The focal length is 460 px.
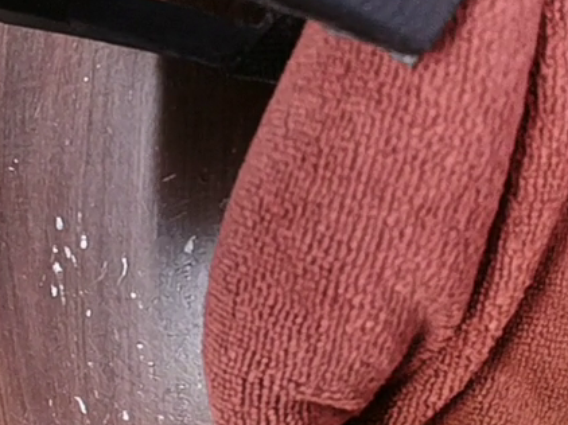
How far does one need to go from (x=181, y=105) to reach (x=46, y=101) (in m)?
0.060

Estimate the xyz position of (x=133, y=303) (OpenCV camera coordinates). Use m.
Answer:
(-0.042, 0.026, 0.122)

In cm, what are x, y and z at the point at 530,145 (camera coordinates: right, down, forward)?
(4.1, -1.0, 6.8)

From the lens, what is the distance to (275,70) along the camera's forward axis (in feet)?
0.284

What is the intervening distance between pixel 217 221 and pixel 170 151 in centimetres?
2.3

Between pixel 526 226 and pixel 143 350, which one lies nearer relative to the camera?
pixel 526 226

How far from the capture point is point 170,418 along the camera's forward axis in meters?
0.119

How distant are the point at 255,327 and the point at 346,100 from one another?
0.113ft

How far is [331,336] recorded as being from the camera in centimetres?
6.3

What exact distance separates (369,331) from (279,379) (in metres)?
0.015

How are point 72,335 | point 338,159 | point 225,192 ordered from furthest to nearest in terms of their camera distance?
1. point 72,335
2. point 225,192
3. point 338,159

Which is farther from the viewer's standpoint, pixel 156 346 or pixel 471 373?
pixel 156 346

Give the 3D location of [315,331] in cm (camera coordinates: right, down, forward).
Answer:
(0.4, 1.7, 6.3)

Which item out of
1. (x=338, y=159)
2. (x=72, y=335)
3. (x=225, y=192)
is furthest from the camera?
(x=72, y=335)

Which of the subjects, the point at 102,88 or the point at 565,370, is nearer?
the point at 565,370

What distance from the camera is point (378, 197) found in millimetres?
61

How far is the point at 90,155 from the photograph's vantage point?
0.420 ft

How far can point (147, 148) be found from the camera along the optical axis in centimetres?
11.9

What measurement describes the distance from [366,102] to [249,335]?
0.037 meters

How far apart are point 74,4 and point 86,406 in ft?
0.405

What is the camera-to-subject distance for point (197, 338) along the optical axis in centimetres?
11.4

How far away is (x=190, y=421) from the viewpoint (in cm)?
11.6

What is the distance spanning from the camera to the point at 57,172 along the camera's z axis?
135 mm
